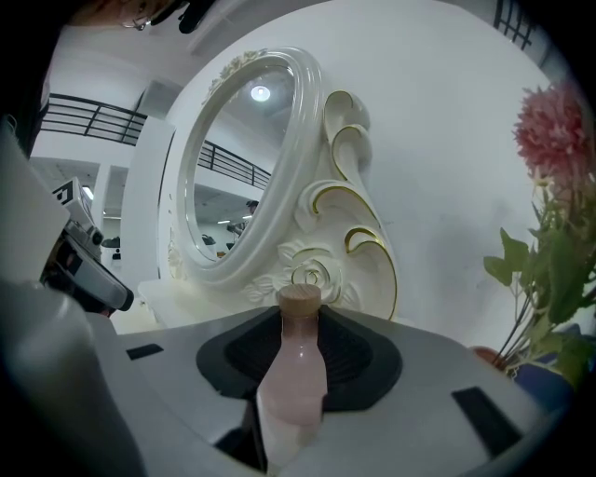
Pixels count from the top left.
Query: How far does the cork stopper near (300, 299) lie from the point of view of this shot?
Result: ~9.4 centimetres
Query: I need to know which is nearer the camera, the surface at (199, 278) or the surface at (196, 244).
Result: the surface at (199, 278)
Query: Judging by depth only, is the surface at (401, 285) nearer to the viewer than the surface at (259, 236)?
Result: yes
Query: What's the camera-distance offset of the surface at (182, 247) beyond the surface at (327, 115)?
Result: ~20.2 centimetres
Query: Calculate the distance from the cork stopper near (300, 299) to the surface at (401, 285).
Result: ~12.2 centimetres
